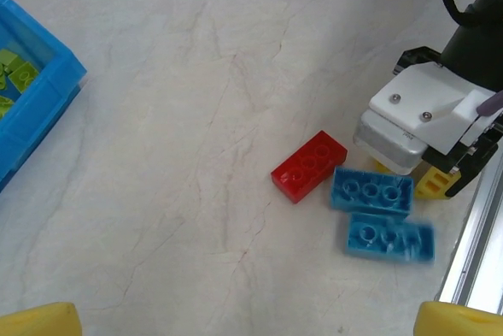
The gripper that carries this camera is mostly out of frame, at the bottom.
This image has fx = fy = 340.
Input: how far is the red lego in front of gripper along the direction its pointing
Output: Along the gripper's pointing direction, the red lego lies ahead of the fingertips by 0.204m.
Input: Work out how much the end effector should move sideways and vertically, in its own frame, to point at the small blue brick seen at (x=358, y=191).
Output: In the gripper's frame, pointing the fingers straight at the small blue brick seen at (x=358, y=191) calls for a shift of 0.095m right and 0.050m down.
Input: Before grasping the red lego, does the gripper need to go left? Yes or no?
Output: no
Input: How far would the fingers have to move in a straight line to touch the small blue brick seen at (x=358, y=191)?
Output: Measured at the fingertips, my distance to the small blue brick seen at (x=358, y=191) is 0.214m.
